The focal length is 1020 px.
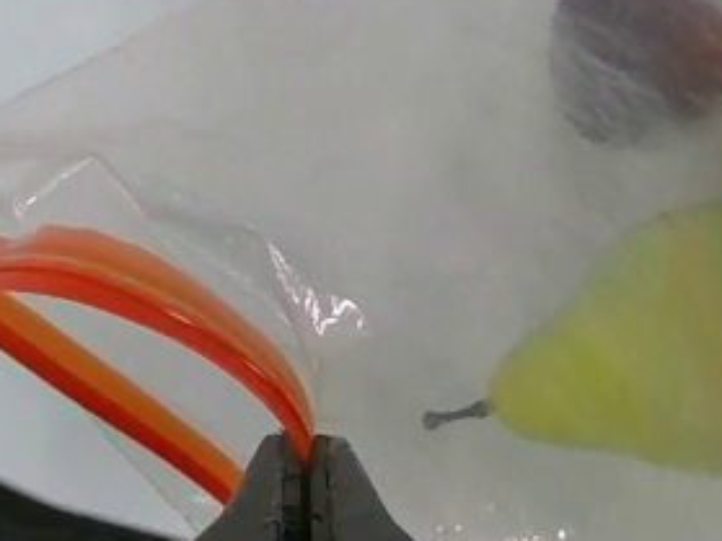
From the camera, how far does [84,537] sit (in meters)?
0.19

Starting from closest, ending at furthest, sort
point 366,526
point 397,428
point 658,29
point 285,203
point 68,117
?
1. point 366,526
2. point 658,29
3. point 397,428
4. point 285,203
5. point 68,117

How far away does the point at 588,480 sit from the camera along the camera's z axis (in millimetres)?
329

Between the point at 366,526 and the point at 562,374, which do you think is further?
the point at 562,374

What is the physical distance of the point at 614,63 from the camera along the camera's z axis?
0.33m

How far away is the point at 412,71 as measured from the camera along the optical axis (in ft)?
1.25

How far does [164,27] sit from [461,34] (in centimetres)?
15.1

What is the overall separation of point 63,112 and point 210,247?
0.13 m

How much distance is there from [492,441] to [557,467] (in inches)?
0.95

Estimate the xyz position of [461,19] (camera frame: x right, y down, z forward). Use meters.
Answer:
(0.036, -0.091, 0.370)

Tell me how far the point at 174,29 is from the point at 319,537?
38.0cm

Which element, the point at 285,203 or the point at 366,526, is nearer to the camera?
the point at 366,526

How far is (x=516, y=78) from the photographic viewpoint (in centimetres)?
35.6

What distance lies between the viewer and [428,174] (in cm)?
37.3

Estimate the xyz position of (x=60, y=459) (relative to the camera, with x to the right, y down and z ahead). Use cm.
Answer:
(-14.3, 8.9, 46.6)

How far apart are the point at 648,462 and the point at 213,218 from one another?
0.20 m

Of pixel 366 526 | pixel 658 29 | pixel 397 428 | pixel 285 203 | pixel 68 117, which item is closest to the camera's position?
pixel 366 526

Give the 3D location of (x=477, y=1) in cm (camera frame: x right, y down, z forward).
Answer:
(4.1, -9.6, 36.7)

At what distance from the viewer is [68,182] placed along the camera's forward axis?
458mm

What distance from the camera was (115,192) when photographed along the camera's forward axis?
44.2 centimetres

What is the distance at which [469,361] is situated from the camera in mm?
352

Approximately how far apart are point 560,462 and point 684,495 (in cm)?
4.1
